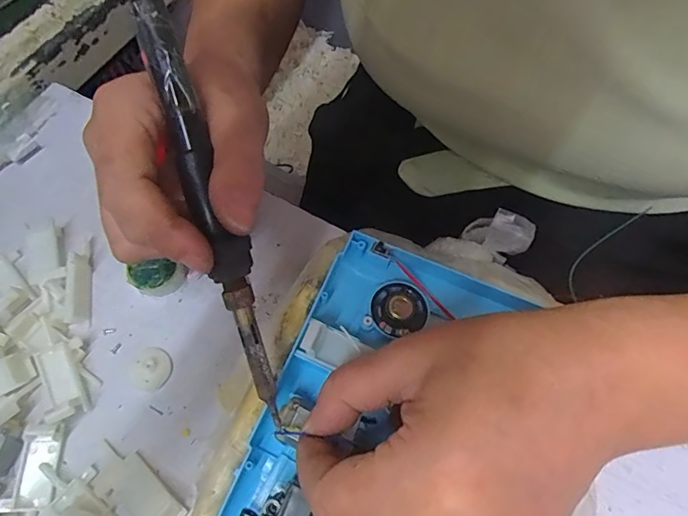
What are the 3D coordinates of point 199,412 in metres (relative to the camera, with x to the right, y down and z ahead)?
(-0.081, 0.086, 0.248)

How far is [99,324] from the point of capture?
26.3 cm

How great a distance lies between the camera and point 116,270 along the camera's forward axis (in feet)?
0.922

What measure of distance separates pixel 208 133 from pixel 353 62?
975 millimetres

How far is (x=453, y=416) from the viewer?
0.476ft

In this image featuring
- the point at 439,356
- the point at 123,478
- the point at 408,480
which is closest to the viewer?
the point at 408,480

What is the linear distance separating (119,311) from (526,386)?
0.227 metres

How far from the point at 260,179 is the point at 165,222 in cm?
4.1

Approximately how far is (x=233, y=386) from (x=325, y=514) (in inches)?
3.32

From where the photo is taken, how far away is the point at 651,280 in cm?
37.2

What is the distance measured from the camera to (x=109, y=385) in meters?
0.250

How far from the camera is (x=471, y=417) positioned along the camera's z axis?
14.5cm

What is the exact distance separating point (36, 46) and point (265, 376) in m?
0.337

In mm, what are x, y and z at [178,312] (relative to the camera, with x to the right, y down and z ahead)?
(-102, 33, 271)

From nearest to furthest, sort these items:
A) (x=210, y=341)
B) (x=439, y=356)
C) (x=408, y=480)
(x=408, y=480)
(x=439, y=356)
(x=210, y=341)

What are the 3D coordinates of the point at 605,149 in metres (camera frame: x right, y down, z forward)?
(0.121, -0.051, 0.223)

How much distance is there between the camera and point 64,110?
1.082 ft

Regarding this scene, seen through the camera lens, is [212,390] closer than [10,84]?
Yes

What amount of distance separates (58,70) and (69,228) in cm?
15.9

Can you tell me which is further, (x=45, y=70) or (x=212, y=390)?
(x=45, y=70)

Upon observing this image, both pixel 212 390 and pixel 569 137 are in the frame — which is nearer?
pixel 569 137

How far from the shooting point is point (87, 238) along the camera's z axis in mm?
286

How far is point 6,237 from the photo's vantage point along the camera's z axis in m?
0.280
